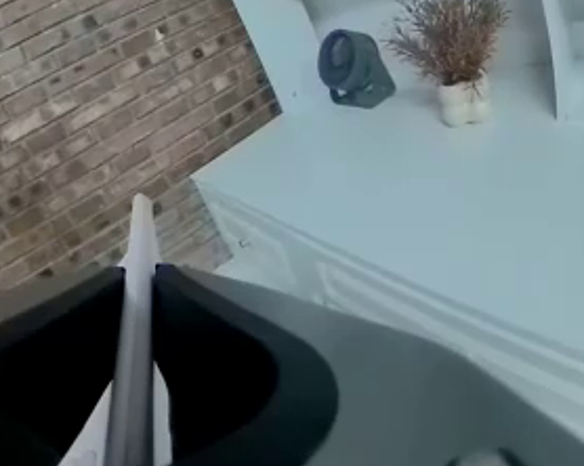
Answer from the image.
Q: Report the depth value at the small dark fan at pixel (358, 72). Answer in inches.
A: 28.6 inches
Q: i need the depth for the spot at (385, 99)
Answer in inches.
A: 31.4 inches
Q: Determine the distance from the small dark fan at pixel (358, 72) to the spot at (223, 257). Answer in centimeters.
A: 75.5 centimeters
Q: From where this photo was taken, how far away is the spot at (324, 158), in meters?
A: 0.690 meters
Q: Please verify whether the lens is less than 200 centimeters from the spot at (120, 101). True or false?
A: true
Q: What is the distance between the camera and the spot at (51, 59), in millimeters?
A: 567 millimeters
